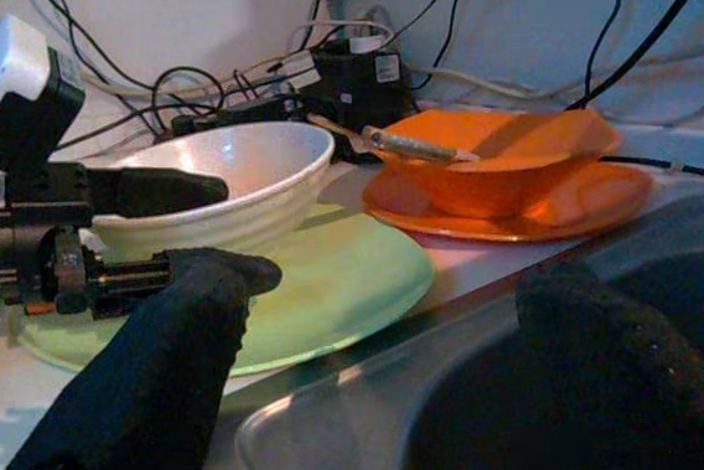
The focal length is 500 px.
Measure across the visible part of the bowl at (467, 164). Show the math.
Actual size ~ 13.4 cm
Edge pixels: (387, 164), (586, 164)
Size in the image = 586 - 387 = 199 px
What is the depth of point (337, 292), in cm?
29.1
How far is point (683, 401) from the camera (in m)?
0.06
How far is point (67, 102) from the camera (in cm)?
17.5
